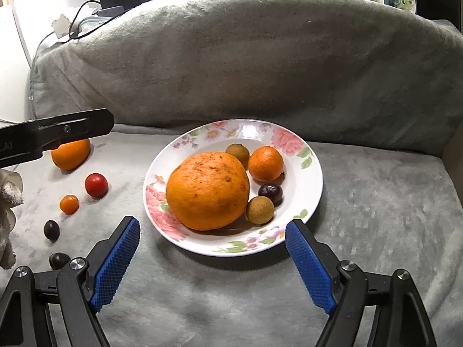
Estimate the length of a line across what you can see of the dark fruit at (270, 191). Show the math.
Actual span: about 2.4 cm
Endpoints: (261, 185), (282, 199)
Span in the image = sqrt((282 - 261)^2 + (199 - 185)^2) = 25 px
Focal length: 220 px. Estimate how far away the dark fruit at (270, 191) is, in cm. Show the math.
Depth = focal length * actual span / span in the image = 220 * 2.4 / 25 = 21.1 cm
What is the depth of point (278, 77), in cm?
22.6
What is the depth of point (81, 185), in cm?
27.6
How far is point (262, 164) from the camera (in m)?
0.207
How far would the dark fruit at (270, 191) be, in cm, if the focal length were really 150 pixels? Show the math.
Depth = focal length * actual span / span in the image = 150 * 2.4 / 25 = 14.4 cm
